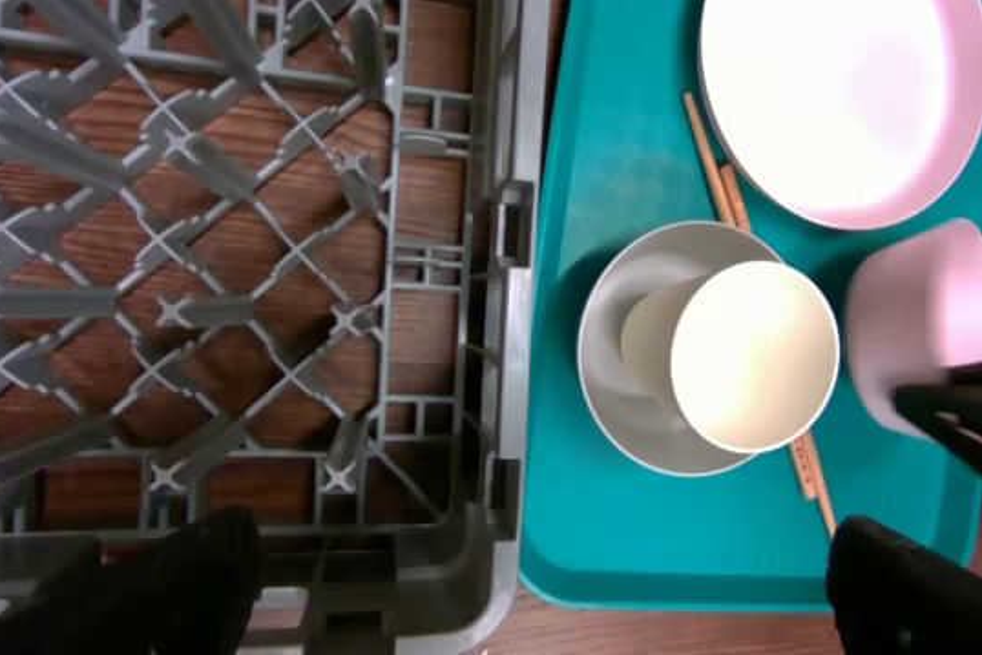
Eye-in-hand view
Operator: Suppose a sheet of paper hides the photo's right half. Would most of the small white cup at pixel (731, 345) be hidden?
Robot: yes
Operator: Relative to the teal tray at pixel (645, 539), is steering to the right a move toward or away from it?
Robot: toward
